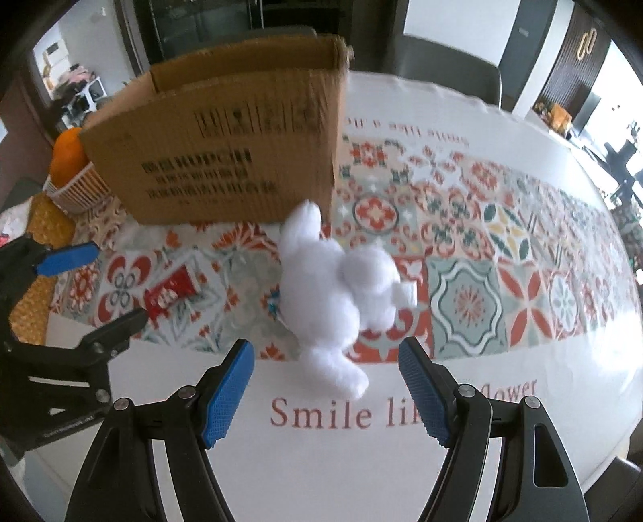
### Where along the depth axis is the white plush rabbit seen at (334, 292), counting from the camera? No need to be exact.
16 centimetres

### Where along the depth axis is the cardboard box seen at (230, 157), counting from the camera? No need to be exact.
16 centimetres

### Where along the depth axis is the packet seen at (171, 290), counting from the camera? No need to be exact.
19 centimetres

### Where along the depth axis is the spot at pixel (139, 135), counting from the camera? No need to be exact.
12 centimetres

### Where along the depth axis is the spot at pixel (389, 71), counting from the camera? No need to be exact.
45 centimetres

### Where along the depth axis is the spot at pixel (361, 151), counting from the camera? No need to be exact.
29 centimetres

